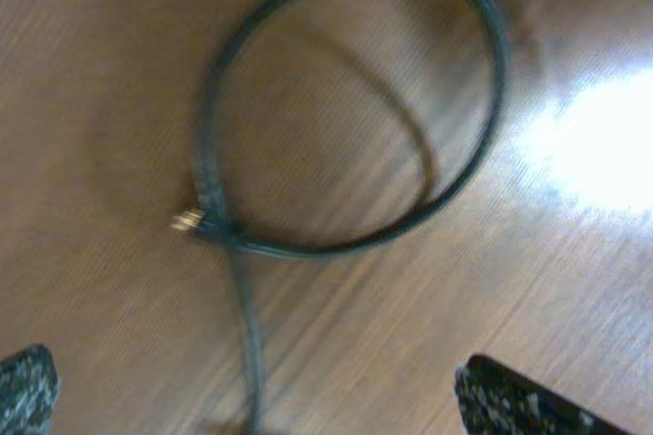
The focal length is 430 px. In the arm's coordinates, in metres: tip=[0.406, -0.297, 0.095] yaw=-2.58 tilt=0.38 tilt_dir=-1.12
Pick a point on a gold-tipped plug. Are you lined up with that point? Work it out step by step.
Gold-tipped plug: pixel (185, 222)
Where the gripper would land: (255, 278)
Offset right in the picture ≈ -0.031 m
Offset up in the picture ≈ 0.026 m
Picture right, in the arm's axes = (cos(yaw), sin(yaw)) = (cos(-2.58), sin(-2.58)) = (-0.846, -0.533)
Picture up, in the arm's axes = (-sin(yaw), cos(yaw)) = (0.533, -0.846)
Move = offset right * picture right + offset up * picture up = -0.031 * (-0.846, -0.533) + 0.026 * (0.533, -0.846) = (0.040, -0.005) m
New position = tip + move = (0.406, -0.297) + (0.040, -0.005) = (0.446, -0.302) m
Length of the move = sqrt(0.040^2 + (-0.005)^2) = 0.040 m
Lined up (within 0.02 m)? 0.040 >= 0.02, so no
